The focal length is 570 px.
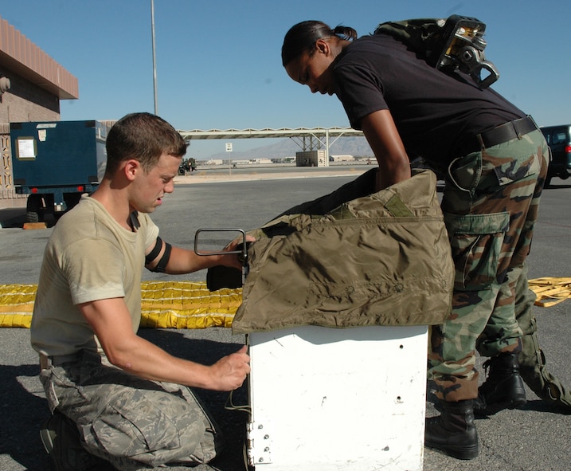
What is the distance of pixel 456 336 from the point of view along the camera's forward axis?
245cm

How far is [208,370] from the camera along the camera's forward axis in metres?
2.15

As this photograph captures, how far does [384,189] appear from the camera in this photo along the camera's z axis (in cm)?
222

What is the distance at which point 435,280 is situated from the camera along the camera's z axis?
211 centimetres

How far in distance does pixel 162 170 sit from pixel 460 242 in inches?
51.0

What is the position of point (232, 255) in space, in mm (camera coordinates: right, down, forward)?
(-247, 94, 2654)

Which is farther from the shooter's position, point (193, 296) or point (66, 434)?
point (193, 296)

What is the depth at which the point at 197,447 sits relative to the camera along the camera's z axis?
2.38 metres

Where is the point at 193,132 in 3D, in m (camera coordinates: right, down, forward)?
(-11.60, -12.90, 70.94)

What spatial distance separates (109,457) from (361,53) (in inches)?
75.9

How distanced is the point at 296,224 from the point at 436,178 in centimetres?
63

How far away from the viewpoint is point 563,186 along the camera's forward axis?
782 inches

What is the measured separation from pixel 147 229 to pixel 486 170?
1.59 meters

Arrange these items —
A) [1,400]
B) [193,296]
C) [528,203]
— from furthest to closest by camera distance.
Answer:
[193,296] → [1,400] → [528,203]

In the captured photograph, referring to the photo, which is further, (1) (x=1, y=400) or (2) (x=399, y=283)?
(1) (x=1, y=400)

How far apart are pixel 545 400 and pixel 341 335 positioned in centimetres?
145

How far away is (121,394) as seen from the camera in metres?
2.25

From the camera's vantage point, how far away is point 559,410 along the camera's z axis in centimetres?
292

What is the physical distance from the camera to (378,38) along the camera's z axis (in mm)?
2518

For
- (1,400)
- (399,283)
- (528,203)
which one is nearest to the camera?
(399,283)

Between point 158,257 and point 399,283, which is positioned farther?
point 158,257

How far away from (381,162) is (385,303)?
1.95ft

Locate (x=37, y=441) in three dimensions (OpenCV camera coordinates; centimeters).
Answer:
(-118, 98, 268)
